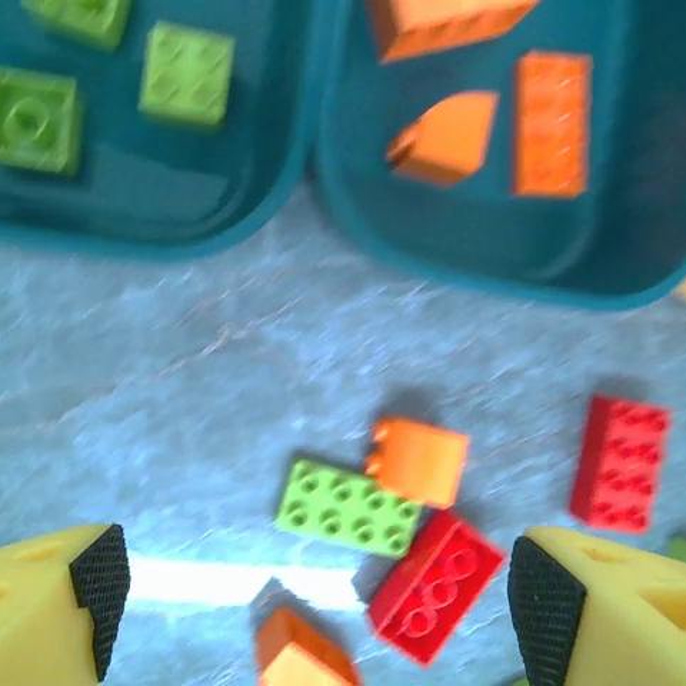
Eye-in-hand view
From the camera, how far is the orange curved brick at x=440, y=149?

roughly 23.0 cm

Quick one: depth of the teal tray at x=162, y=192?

roughly 24.2 cm

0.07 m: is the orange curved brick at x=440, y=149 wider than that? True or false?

false

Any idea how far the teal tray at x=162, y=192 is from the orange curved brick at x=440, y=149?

roughly 11.9 cm

